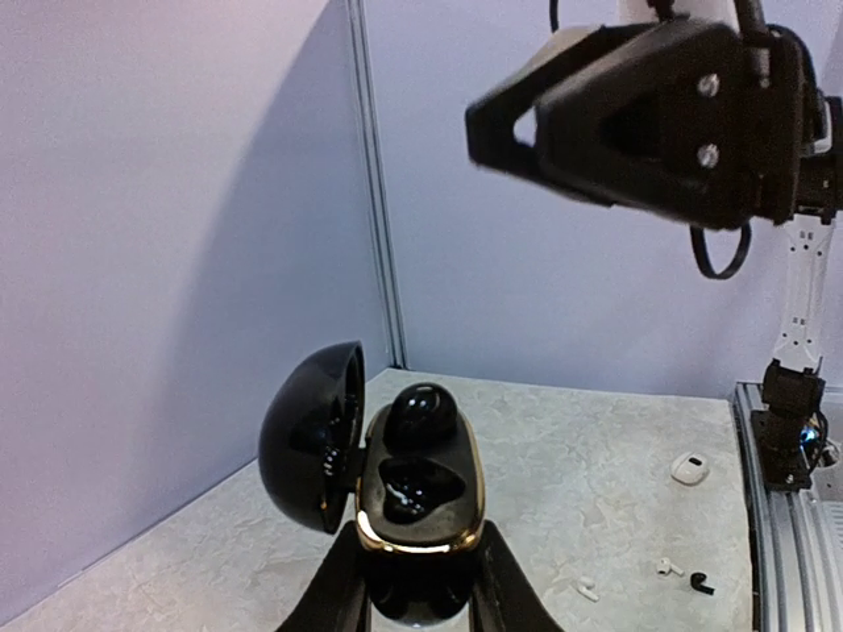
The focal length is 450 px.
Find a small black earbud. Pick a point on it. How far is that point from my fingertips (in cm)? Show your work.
Where the fingertips would meet: pixel (419, 541), depth ≈ 9.3 cm
Small black earbud: pixel (423, 414), depth ≈ 9.5 cm
Forward = object depth − fingertip depth = 9.5 − 9.3 = 0.2 cm
Right of the fingertips ≈ 0.1 cm
Down from the fingertips ≈ -3.0 cm
Total distance = √(forward² + right² + down²) = √(0.2² + 0.1² + (-3.0)²) = 3.0 cm
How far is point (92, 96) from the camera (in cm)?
42.6
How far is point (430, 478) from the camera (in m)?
0.084
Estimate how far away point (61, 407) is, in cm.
42.1
